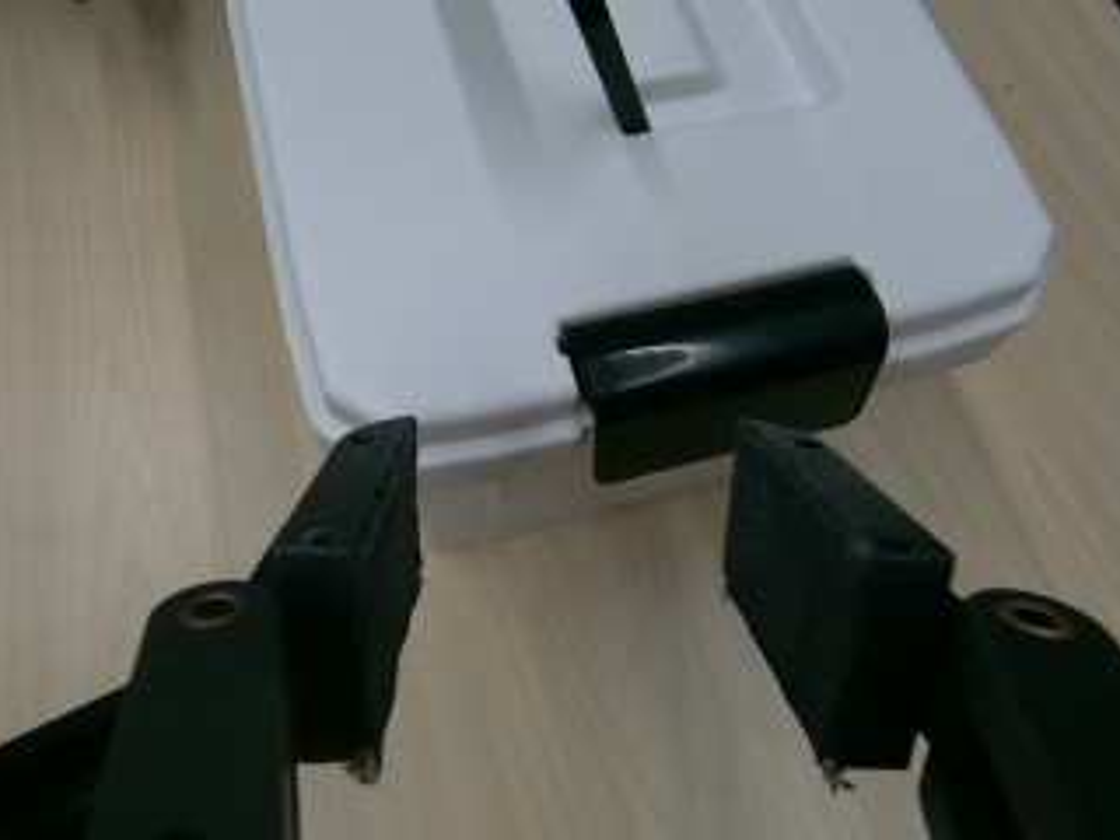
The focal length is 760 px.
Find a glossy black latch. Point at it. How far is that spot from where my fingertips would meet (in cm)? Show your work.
Where the fingertips would meet: pixel (559, 464), depth ≈ 11.2 cm
Glossy black latch: pixel (726, 365), depth ≈ 15.7 cm
Ahead = object depth - fingertip depth = 15.7 - 11.2 = 4.5 cm
Right of the fingertips ≈ 3.8 cm
Down from the fingertips ≈ -1.8 cm
Straight-line distance = √(ahead² + right² + down²) = √(4.5² + 3.8² + (-1.8)²) = 6.2 cm
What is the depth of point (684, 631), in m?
0.282
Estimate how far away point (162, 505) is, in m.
0.293
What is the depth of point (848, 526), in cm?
7.3
